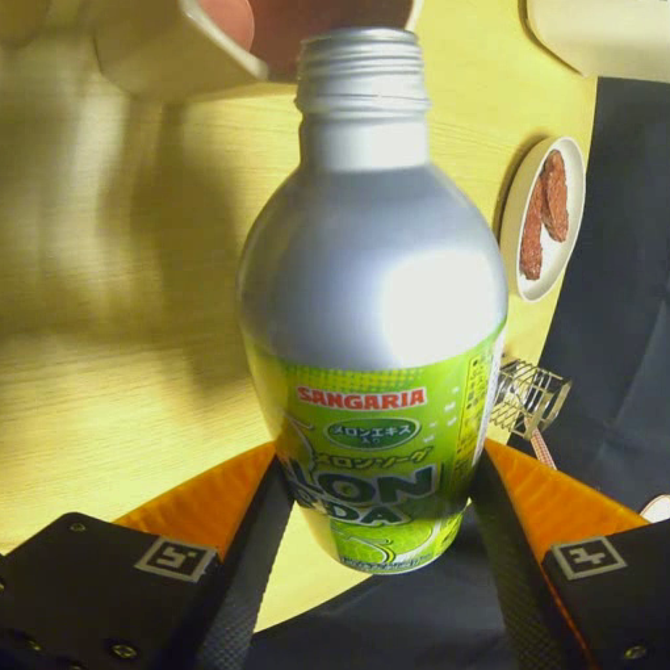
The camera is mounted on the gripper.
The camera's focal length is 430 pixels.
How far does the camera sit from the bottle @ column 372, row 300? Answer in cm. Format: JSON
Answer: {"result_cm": 8}
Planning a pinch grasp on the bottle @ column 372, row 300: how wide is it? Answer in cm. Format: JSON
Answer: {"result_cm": 6}
